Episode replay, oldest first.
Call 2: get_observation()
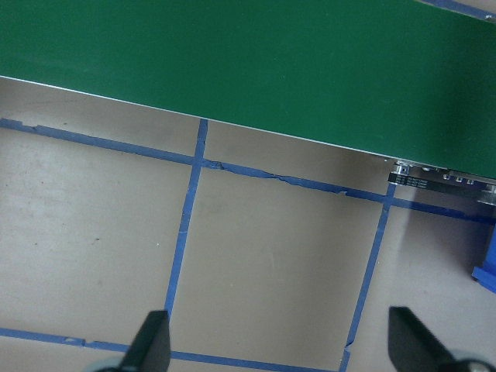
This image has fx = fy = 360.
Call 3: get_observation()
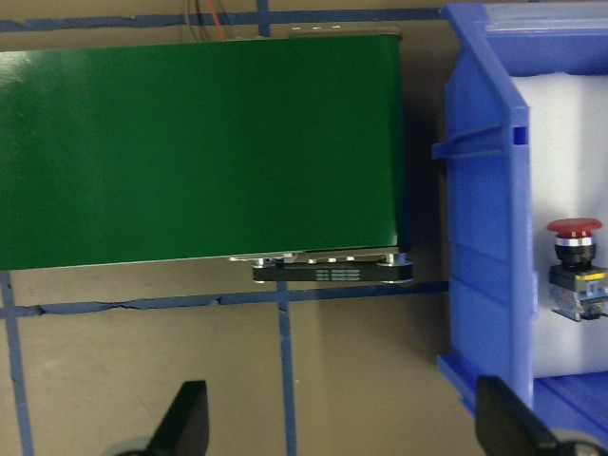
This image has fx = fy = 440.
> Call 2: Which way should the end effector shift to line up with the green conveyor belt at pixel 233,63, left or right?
left
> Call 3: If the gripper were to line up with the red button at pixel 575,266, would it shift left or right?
right
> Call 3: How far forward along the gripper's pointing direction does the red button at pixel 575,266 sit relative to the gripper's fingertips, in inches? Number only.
7.6
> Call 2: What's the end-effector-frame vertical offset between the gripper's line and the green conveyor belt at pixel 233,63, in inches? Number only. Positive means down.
-6.1
